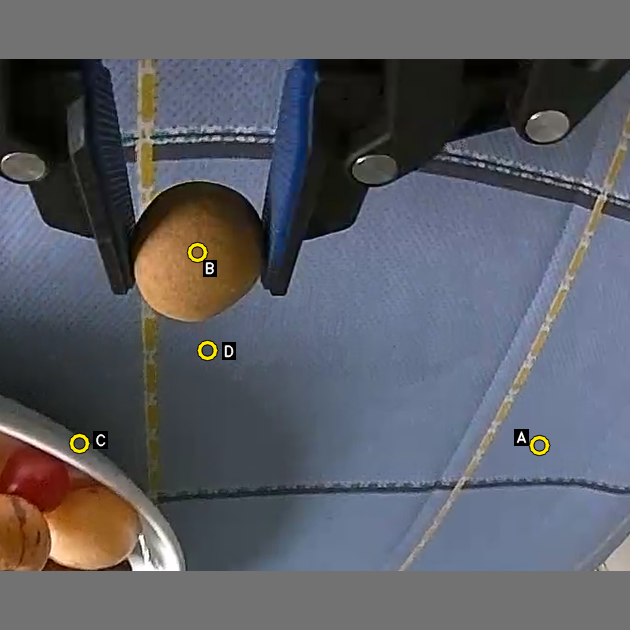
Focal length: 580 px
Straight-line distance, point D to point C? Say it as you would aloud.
Six centimetres.
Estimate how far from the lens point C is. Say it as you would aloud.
Eighteen centimetres.
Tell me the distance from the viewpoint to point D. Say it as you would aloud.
Twenty centimetres.
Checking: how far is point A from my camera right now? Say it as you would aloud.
Twenty-eight centimetres.
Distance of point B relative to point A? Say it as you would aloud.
Twenty-four centimetres.
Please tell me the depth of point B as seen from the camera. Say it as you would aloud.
Ten centimetres.
